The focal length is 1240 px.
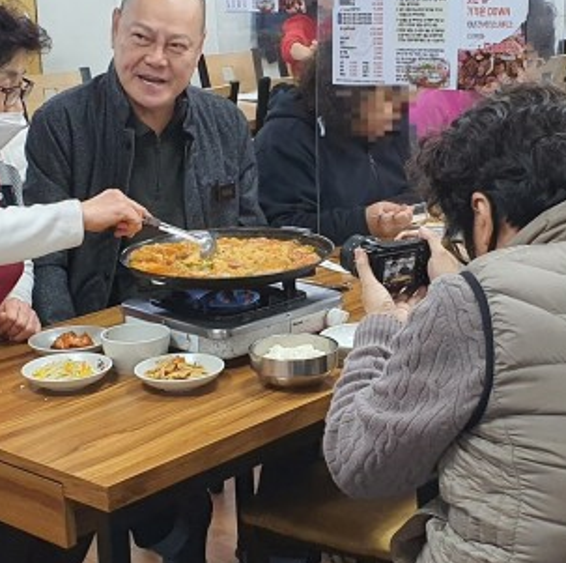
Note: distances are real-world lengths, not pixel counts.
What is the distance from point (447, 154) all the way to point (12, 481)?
0.74m

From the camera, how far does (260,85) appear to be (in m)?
5.39

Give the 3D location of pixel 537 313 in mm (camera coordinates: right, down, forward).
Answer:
(261, 32, 1265)

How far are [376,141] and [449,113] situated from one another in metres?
0.20

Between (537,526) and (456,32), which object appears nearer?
(537,526)

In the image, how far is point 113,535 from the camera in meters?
1.62

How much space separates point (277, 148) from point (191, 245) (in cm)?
76

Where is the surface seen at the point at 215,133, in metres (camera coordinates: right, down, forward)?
(-0.14, -0.31, 2.60)

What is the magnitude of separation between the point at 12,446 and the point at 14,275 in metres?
0.62

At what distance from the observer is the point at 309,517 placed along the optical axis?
2072 millimetres

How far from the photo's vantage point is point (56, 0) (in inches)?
269

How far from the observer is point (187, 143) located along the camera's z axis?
255cm

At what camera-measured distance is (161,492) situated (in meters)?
1.66

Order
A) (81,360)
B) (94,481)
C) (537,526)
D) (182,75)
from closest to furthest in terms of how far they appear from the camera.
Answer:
(537,526) → (94,481) → (81,360) → (182,75)

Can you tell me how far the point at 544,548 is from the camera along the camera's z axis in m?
1.27

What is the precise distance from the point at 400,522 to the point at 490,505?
29.4 inches

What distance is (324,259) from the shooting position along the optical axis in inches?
82.9

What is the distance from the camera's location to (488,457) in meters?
1.30

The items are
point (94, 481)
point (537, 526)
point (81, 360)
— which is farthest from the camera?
point (81, 360)

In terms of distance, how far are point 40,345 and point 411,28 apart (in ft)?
3.47

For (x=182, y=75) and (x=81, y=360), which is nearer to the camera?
(x=81, y=360)

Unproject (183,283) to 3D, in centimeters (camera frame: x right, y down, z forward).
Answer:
(-15, 0, 194)

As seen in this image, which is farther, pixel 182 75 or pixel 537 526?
pixel 182 75
